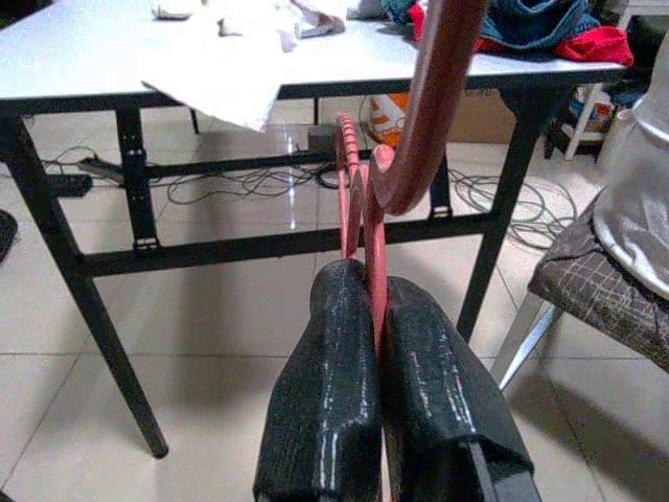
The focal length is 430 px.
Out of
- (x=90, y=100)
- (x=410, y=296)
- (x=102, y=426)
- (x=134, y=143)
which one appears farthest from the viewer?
(x=102, y=426)

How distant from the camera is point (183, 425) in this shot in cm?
90.3

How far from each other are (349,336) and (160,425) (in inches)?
38.83

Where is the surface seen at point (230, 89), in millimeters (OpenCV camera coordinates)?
(-102, -154, 398)

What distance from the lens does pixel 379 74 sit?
0.436m

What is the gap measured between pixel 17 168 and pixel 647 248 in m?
0.831

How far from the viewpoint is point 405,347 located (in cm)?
6.6

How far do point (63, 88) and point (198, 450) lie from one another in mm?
728

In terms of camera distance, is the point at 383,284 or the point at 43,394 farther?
the point at 43,394

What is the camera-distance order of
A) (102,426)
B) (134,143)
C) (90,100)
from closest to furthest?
(90,100)
(134,143)
(102,426)

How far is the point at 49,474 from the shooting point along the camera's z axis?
81.5 cm

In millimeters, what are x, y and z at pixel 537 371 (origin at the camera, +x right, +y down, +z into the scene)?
(482, 289, 1020)

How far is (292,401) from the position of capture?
0.062m

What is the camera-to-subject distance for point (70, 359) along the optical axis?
1.003 metres

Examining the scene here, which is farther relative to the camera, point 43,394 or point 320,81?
point 43,394

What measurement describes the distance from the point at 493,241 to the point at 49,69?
639mm

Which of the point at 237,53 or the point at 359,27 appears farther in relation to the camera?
the point at 359,27

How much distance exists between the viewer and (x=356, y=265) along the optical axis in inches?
3.60

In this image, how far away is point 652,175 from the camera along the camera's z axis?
59.7 cm

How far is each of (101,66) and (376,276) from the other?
0.492 metres

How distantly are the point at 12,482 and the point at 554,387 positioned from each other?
1.152 meters

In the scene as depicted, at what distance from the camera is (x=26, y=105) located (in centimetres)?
38.4

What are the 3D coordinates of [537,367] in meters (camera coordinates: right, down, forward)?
(0.486, 0.281, 1.028)
